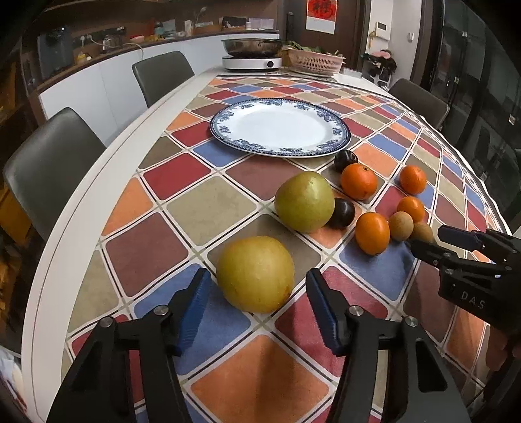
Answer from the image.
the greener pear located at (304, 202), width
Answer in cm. 4.7 centimetres
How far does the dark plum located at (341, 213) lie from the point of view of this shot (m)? 0.160 metres, roughly.
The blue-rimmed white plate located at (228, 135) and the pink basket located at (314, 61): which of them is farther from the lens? I think the pink basket.
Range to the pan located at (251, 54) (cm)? Its depth is about 56.5 centimetres.
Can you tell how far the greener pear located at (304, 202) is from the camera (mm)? It's 139 millimetres away.
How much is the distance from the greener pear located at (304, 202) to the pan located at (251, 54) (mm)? Best guess: 756 millimetres.
